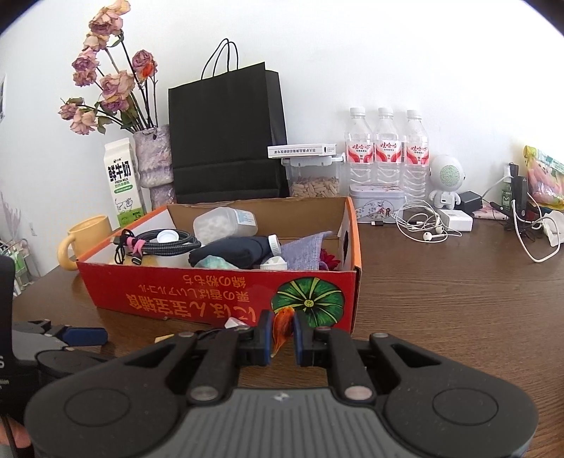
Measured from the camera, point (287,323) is 0.129 m away.
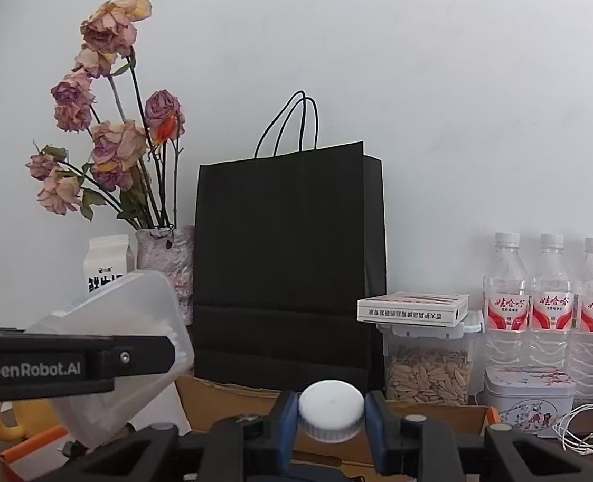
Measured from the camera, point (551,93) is 0.452 m away.
